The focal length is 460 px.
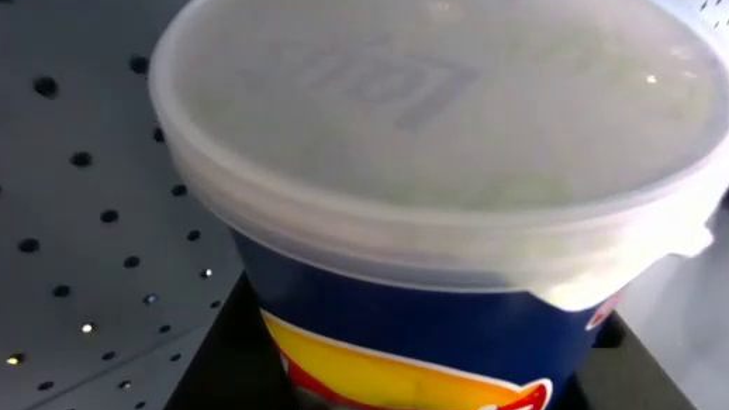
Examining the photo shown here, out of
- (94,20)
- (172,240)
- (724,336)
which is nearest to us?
(94,20)

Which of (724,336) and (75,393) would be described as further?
(724,336)

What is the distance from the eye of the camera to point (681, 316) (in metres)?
0.304

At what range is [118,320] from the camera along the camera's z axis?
21.2 centimetres

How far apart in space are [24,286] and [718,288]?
1.369ft

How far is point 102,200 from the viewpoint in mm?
181

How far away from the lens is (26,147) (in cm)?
15.8

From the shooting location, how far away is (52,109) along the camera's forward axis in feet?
0.517

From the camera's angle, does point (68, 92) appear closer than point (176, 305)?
Yes

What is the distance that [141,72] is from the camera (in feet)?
0.551

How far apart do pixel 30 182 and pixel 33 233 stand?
0.069 ft

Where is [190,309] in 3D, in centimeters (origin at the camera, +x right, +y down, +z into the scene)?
(-8.9, 5.4, 23.4)

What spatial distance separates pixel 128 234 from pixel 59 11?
0.087 m

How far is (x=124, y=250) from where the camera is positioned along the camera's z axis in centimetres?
19.7

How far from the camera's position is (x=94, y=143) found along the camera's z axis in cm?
17.1

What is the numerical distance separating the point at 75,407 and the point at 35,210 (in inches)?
4.44

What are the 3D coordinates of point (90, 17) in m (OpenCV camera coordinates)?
(-0.089, -0.061, 0.153)

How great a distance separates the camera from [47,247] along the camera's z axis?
0.178 metres

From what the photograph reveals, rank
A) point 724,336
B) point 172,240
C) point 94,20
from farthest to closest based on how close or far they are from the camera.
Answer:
point 724,336 → point 172,240 → point 94,20

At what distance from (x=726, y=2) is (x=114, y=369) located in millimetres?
531

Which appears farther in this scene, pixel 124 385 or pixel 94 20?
pixel 124 385

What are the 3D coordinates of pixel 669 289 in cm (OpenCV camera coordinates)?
(22.0, 6.1, 32.1)

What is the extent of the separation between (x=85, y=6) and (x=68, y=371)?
16.0 cm
